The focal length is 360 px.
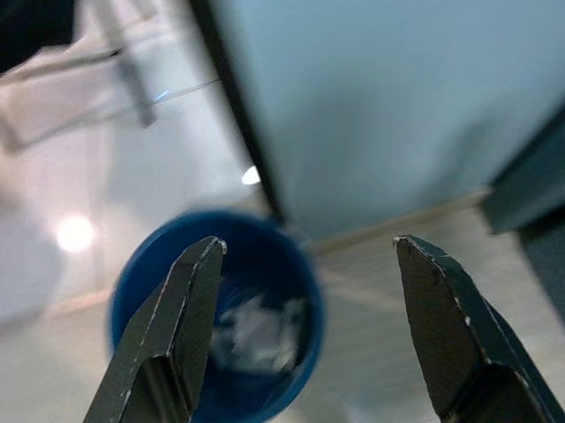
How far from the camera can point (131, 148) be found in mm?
911

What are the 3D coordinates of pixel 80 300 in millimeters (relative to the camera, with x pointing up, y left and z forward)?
(-203, 456, 798)

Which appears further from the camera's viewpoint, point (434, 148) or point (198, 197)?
point (198, 197)

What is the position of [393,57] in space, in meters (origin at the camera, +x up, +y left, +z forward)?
(0.127, -0.091, 0.298)

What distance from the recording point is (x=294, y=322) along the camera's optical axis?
0.683 m

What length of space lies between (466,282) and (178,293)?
63 mm

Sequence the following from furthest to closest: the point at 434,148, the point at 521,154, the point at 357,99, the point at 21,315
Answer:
the point at 21,315
the point at 521,154
the point at 434,148
the point at 357,99

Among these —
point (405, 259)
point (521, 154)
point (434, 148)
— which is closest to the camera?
point (405, 259)

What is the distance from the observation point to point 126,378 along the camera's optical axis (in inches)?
2.41

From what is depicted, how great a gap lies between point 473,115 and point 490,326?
16.19 inches

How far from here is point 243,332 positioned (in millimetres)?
662

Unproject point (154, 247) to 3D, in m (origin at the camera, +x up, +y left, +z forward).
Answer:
(-0.055, 0.191, 0.526)

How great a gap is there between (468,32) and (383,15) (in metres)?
0.087

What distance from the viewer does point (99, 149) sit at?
918 mm

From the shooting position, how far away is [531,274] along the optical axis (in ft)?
2.451

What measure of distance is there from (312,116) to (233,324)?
0.477m

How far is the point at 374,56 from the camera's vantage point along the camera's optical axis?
0.292 meters

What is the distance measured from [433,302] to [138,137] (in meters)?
0.956

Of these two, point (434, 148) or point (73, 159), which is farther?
point (73, 159)

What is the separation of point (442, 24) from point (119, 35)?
1021 mm

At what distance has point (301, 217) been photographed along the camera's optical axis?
1.922 ft

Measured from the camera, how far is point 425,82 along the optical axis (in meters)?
0.338

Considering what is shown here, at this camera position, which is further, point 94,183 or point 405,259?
point 94,183
